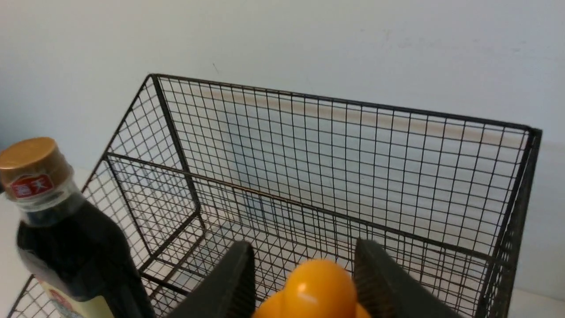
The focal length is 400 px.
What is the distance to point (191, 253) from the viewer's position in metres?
0.540

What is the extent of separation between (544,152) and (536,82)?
0.066 meters

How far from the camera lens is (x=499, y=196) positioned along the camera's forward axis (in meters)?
0.384

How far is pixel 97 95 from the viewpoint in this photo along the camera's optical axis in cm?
56.3

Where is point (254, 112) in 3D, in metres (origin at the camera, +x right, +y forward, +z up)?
(-0.043, 0.457, 0.062)

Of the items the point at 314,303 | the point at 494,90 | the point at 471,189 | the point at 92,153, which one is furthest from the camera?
the point at 92,153

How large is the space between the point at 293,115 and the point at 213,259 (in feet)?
0.747

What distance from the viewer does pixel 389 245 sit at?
47.0 centimetres

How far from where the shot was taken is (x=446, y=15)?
1.020ft

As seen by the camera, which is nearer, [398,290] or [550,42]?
[398,290]

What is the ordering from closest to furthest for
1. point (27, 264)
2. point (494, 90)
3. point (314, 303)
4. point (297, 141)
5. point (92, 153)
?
point (314, 303), point (27, 264), point (494, 90), point (297, 141), point (92, 153)

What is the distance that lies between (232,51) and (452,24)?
0.214 meters

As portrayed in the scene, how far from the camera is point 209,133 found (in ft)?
1.687

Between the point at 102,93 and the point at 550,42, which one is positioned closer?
the point at 550,42

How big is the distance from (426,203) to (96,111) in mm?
473

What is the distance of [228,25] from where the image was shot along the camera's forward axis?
0.401 metres

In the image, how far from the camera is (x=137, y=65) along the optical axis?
1.627 ft

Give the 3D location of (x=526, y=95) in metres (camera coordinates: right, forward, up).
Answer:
(0.187, 0.320, 0.056)

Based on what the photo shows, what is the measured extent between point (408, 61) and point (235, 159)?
257 millimetres

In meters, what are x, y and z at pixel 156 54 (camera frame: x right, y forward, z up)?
(-0.157, 0.468, 0.130)

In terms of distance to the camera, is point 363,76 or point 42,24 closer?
point 363,76

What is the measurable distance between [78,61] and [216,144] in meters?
0.218

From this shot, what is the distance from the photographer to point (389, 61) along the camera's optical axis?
1.150 feet
